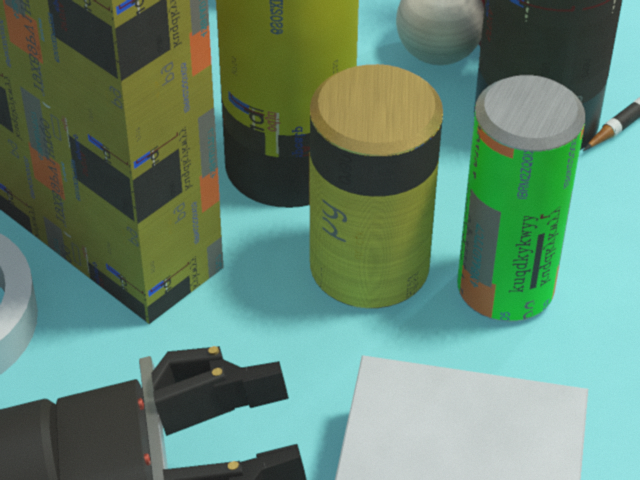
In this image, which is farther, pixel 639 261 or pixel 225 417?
pixel 639 261

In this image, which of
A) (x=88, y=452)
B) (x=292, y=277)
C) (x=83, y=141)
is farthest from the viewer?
(x=292, y=277)

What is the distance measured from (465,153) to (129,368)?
0.808 ft

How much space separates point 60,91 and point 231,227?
161 millimetres

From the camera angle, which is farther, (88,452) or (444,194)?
(444,194)

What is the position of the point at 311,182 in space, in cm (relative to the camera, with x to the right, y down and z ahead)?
(-0.4, -3.0, 80.1)

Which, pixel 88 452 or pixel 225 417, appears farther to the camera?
pixel 225 417

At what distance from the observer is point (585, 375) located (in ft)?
2.656

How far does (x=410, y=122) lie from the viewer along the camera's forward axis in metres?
0.761

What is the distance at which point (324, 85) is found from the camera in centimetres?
77.9

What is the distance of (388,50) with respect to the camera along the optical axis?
986 mm

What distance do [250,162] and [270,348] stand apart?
114 millimetres

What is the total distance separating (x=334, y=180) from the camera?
2.540ft

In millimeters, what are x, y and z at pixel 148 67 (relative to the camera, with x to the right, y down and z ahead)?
(-79, -79, 715)

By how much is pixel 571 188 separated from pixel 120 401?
0.251 meters

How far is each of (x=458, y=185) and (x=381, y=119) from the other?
153 millimetres

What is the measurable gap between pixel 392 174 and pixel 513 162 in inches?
2.35

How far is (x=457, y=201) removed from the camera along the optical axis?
2.938ft

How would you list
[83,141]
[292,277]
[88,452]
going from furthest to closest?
[292,277] → [83,141] → [88,452]

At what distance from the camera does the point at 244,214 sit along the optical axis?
2.911 feet

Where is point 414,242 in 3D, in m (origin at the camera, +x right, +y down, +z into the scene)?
(0.049, 0.001, 0.808)

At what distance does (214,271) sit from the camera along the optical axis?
0.853m

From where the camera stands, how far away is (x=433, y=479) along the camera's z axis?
0.711 meters
